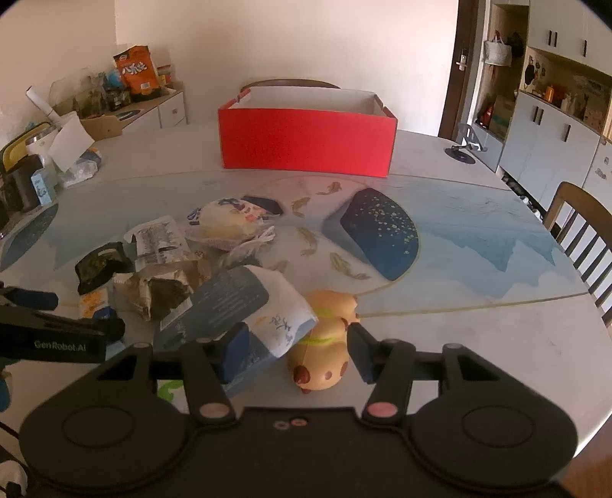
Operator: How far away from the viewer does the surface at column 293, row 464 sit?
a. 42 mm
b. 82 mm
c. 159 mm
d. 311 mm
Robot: a.
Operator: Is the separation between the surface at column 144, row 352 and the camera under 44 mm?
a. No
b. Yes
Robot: a.
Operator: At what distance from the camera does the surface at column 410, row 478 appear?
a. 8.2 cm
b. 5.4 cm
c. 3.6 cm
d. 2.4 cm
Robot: c.
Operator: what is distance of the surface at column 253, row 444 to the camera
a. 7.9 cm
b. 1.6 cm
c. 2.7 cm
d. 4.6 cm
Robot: d.
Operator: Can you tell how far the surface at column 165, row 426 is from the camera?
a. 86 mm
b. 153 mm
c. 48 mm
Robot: c.
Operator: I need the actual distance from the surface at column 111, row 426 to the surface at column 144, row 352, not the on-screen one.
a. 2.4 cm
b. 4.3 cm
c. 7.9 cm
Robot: b.
